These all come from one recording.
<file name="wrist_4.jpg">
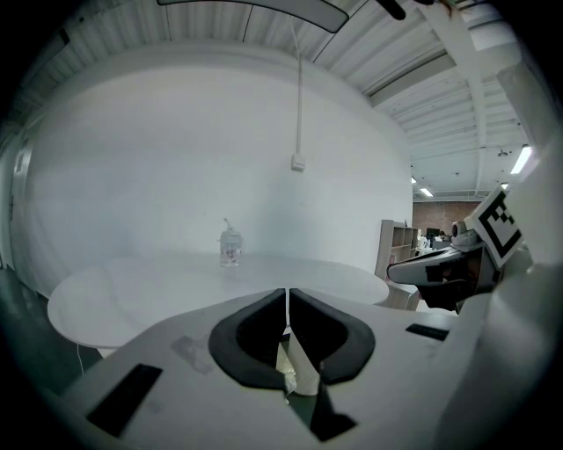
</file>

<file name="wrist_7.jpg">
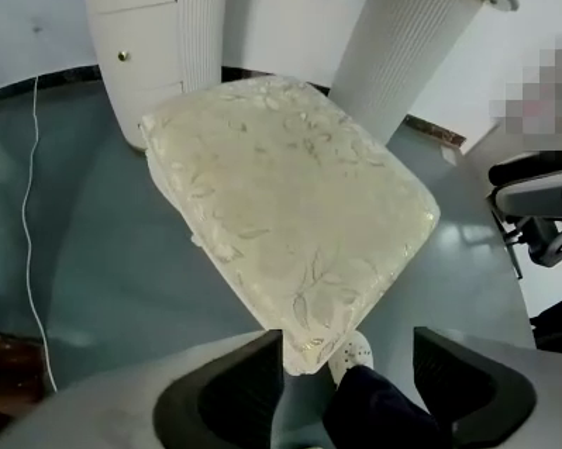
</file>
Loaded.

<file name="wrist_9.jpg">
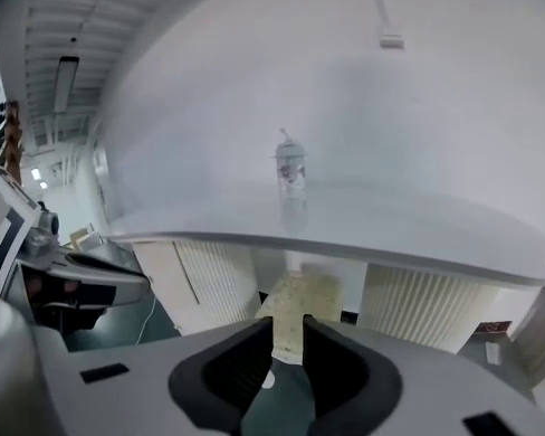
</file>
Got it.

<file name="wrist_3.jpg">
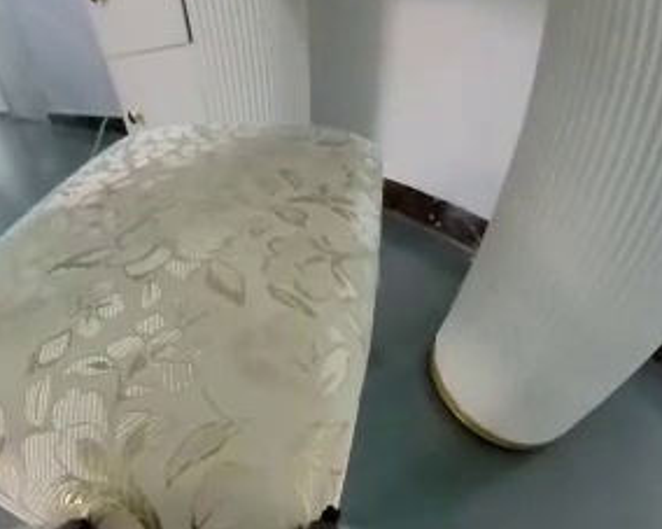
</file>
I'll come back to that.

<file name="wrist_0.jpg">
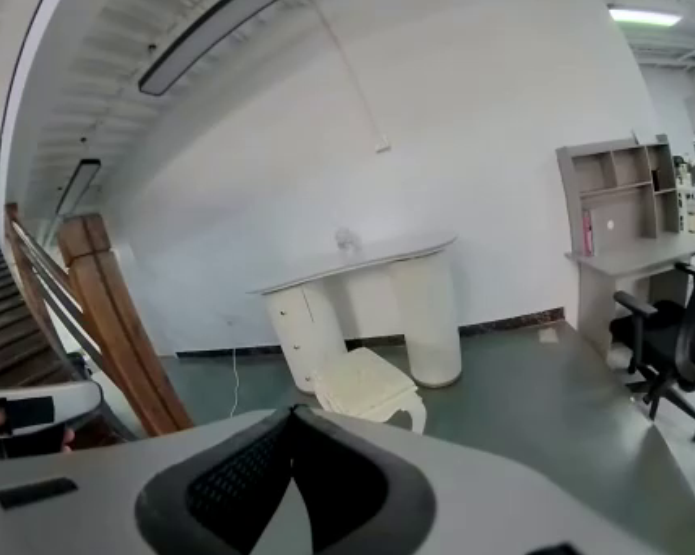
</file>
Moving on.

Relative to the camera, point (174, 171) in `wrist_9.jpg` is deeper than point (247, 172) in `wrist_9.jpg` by 27 cm.
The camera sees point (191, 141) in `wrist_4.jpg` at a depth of 59 cm.
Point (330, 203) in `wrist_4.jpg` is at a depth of 92 cm.
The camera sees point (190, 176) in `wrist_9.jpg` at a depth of 103 cm.
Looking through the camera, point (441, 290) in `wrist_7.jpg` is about 58 cm away.
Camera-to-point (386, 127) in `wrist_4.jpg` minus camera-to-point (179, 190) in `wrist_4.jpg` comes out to 68 cm.
